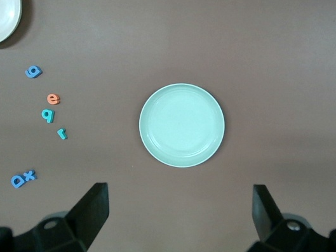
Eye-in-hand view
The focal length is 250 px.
Can I get the width of the green plate at (x=182, y=125)? Measure in cm.
20.0
